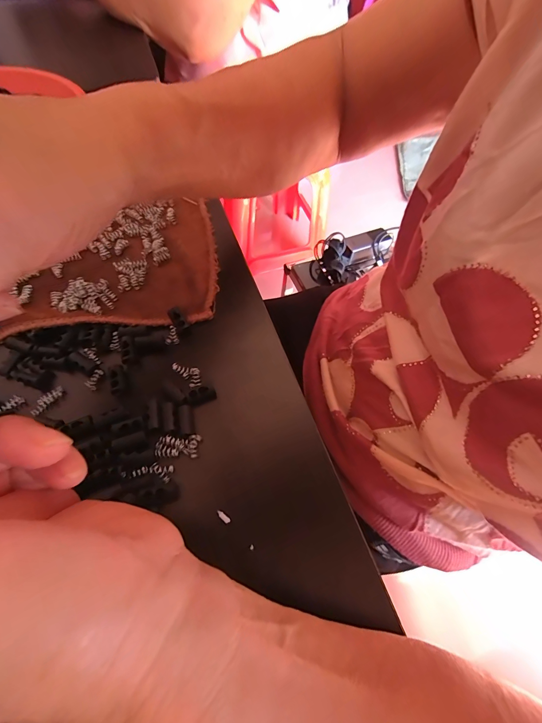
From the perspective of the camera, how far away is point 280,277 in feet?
3.80

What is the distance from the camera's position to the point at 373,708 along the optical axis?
10.2cm

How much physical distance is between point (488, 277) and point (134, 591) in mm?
228

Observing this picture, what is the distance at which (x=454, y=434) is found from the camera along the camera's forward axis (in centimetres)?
23.0

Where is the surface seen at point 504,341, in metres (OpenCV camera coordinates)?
(0.135, -0.012, 0.186)

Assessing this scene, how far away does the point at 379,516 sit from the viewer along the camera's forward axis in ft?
0.99

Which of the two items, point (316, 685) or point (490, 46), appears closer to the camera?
point (316, 685)

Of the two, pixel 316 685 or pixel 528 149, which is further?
pixel 528 149

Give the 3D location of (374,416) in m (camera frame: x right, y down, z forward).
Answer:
(0.096, 0.051, 0.295)

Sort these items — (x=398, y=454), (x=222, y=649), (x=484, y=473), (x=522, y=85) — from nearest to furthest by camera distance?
(x=222, y=649) < (x=522, y=85) < (x=484, y=473) < (x=398, y=454)

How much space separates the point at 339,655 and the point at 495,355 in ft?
0.55

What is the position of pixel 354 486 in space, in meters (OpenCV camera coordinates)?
(0.081, 0.122, 0.312)

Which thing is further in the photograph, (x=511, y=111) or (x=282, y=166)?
(x=282, y=166)

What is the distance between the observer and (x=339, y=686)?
0.10m

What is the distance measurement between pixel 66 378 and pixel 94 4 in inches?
27.17

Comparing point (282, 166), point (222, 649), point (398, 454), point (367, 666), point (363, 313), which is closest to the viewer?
point (222, 649)

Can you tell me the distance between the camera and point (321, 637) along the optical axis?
0.395ft

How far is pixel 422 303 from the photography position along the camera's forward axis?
24.6 centimetres

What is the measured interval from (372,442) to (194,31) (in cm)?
59.4

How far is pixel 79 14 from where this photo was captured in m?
0.55

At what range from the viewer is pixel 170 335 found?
22.0cm

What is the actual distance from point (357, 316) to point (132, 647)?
0.31m

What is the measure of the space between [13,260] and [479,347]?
0.23m
